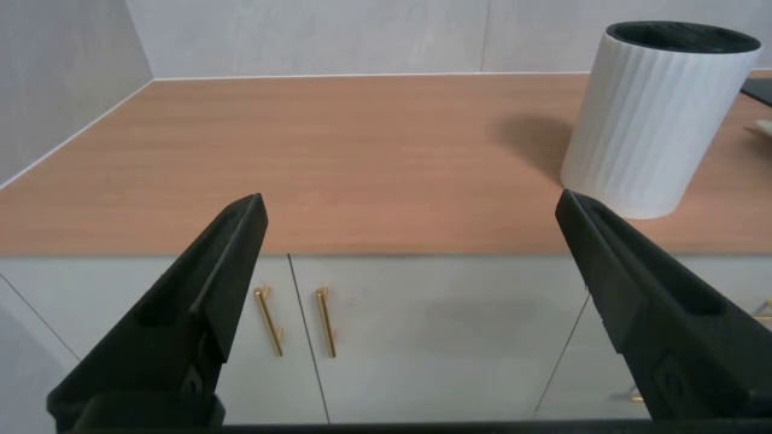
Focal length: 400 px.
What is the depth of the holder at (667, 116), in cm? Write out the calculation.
Physical size ≈ 14.5 cm
Edges: (590, 77), (712, 139)
Apparent size = √((712 − 590)² + (139 − 77)²) = 137 px
Depth = focal length × physical size / apparent size = 400 × 14.5 / 137 = 42.3 cm
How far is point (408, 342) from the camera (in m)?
0.622
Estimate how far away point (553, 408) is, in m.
0.732
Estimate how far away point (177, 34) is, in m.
0.897
